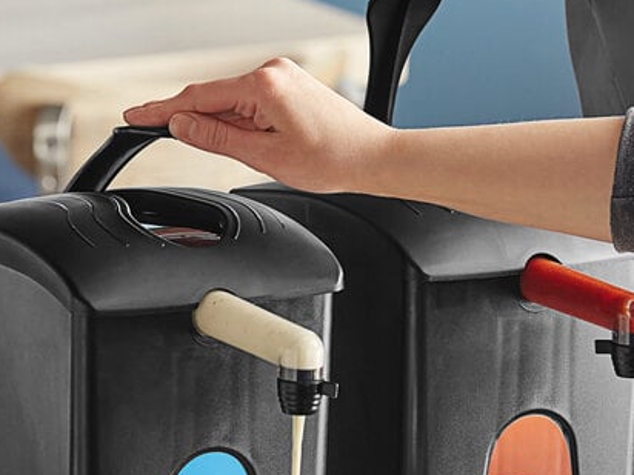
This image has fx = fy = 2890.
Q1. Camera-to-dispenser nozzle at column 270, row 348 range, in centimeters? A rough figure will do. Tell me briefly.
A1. The depth is 147 cm.

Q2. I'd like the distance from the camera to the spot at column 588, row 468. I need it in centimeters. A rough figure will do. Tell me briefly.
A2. Estimated at 170 cm.

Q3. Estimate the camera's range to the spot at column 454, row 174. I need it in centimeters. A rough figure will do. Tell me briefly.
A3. 162 cm.

